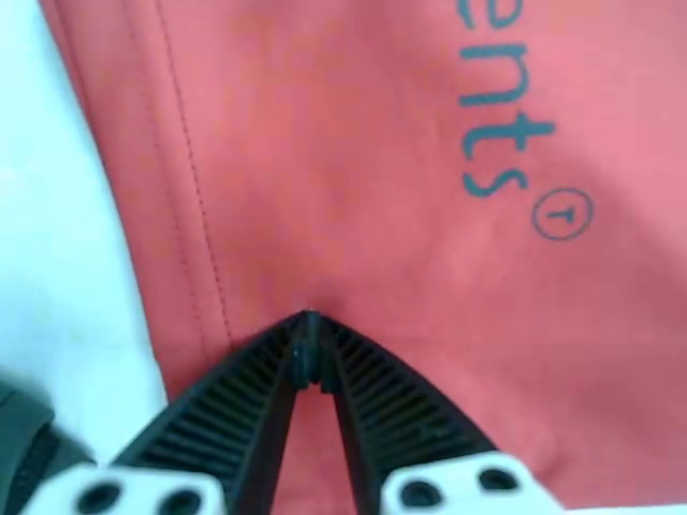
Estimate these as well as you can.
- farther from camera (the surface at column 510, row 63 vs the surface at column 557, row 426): the surface at column 557, row 426
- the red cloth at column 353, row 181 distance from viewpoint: 11.5 centimetres
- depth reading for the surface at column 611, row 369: 12.8 centimetres
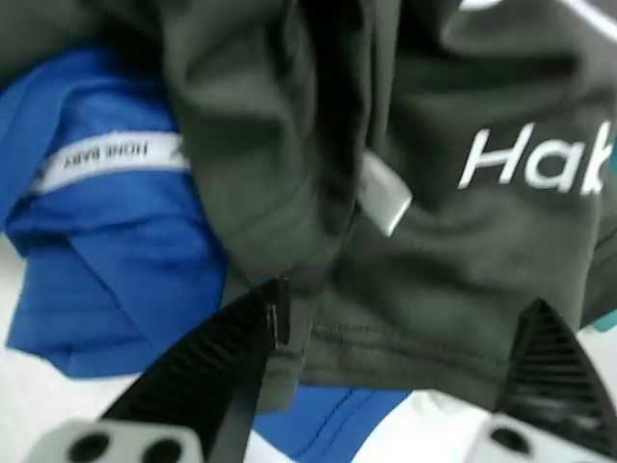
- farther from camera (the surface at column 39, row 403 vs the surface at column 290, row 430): the surface at column 39, row 403
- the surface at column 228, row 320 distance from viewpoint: 10.9 centimetres
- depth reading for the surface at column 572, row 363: 9.3 centimetres
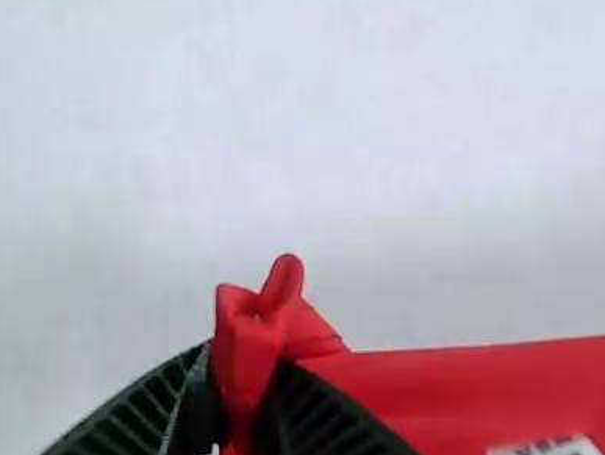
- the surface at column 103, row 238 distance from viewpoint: 26.0 centimetres
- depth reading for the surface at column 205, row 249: 25.5 centimetres
